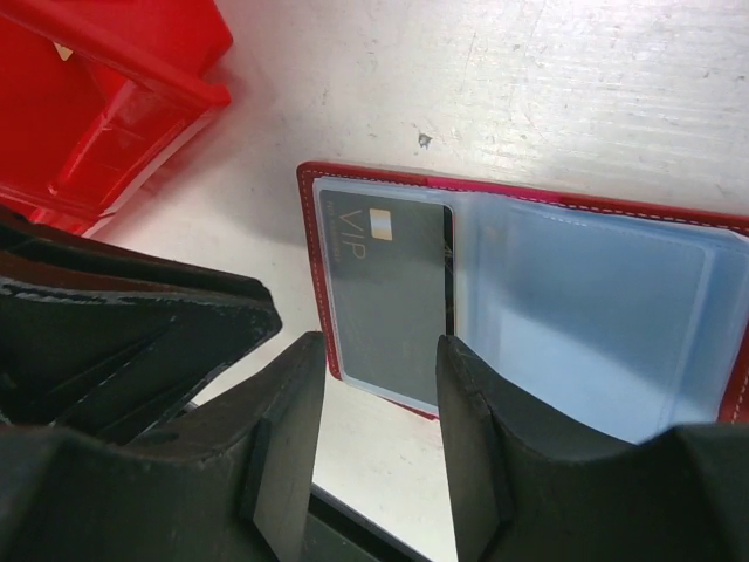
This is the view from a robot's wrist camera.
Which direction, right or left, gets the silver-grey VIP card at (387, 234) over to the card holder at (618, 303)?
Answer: Right.
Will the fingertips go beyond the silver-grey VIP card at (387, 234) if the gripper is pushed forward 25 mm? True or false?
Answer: False.
